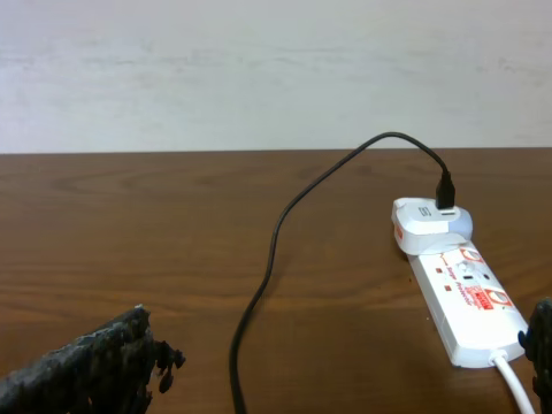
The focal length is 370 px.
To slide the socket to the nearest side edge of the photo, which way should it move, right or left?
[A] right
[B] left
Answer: [A]
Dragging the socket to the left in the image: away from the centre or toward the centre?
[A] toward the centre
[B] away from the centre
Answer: [A]
